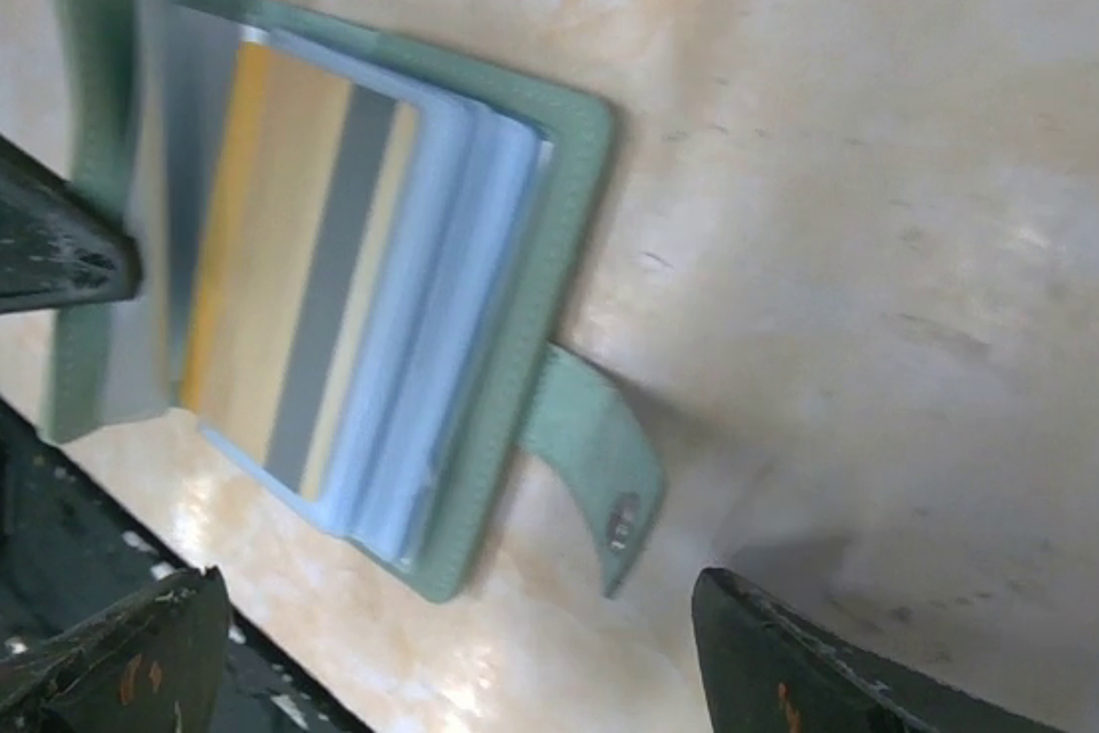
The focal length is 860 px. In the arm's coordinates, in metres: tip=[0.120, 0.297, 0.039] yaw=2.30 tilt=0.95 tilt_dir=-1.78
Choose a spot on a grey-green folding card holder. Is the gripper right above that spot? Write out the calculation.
Grey-green folding card holder: at (549, 408)
Spot straight below the gripper: (552, 553)
Gap right in the image ~ -0.001 m
Gap up in the image ~ 0.029 m
Image right, in the arm's axes = (cos(yaw), sin(yaw)) = (cos(2.30), sin(2.30)) = (-0.666, 0.746)
Image up, in the arm's axes = (-sin(yaw), cos(yaw)) = (-0.746, -0.666)
Move = gap right * image right + gap up * image up = -0.001 * (-0.666, 0.746) + 0.029 * (-0.746, -0.666) = (-0.021, -0.020) m
New position = tip + move = (0.120, 0.297) + (-0.021, -0.020) = (0.099, 0.277) m
Length of the move = sqrt((-0.021)**2 + (-0.020)**2) = 0.029 m
Lined up (within 0.02 m)? 0.029 >= 0.02, so no
